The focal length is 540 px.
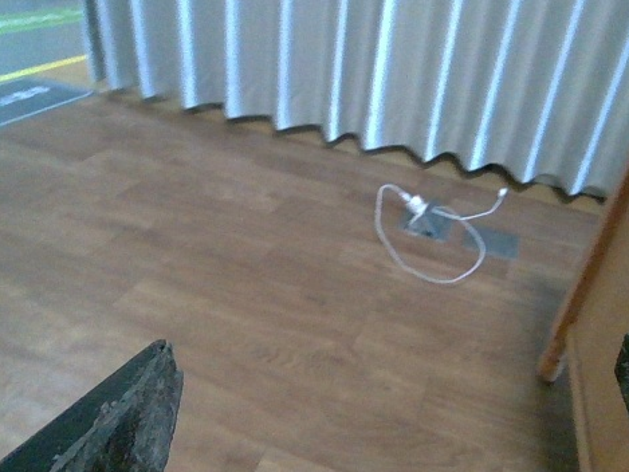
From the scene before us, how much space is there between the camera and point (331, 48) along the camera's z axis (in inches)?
64.61

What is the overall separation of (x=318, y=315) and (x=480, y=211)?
2.322 ft

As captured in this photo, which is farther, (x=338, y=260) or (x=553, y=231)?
(x=553, y=231)

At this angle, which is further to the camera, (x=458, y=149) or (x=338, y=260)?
(x=458, y=149)

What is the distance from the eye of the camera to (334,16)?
5.199 ft

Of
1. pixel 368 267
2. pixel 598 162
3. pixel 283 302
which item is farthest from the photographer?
pixel 598 162

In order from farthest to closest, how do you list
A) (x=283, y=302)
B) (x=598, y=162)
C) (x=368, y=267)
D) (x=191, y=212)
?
1. (x=598, y=162)
2. (x=191, y=212)
3. (x=368, y=267)
4. (x=283, y=302)

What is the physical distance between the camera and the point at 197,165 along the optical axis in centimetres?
160.4

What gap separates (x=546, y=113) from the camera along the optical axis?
1.545 meters

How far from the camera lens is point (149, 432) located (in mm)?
89

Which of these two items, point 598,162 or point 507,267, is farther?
point 598,162

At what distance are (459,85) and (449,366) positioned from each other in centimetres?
98.4

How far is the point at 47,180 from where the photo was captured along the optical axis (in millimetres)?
1438

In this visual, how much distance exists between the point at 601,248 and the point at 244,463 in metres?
0.583

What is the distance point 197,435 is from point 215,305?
1.007ft

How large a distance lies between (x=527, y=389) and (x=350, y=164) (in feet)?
3.292

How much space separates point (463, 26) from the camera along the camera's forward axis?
4.965 ft

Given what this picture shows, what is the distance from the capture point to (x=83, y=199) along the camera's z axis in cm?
135.5

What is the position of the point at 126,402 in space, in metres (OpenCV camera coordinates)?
(-0.028, 0.025, 0.080)

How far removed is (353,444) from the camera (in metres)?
0.762

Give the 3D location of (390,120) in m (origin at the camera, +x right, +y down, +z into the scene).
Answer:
(0.247, -0.372, 1.725)

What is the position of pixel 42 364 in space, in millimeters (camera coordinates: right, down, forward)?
(-432, 204, 861)

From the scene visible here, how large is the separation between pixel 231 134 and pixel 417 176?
653 mm
